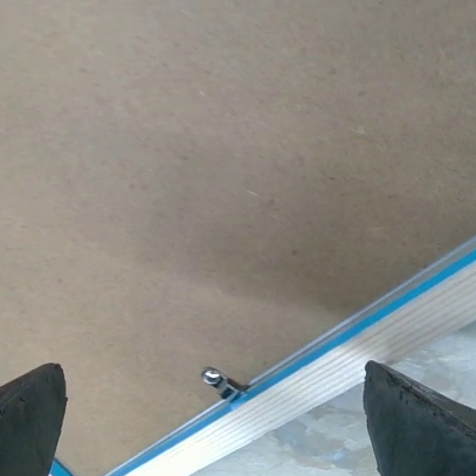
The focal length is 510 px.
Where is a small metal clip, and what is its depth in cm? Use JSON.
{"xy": [228, 386], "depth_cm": 20.2}
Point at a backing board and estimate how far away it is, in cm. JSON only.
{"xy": [135, 181], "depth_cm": 18.4}
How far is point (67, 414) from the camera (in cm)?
25.7
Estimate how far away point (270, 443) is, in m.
0.218
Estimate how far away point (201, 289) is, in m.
0.192
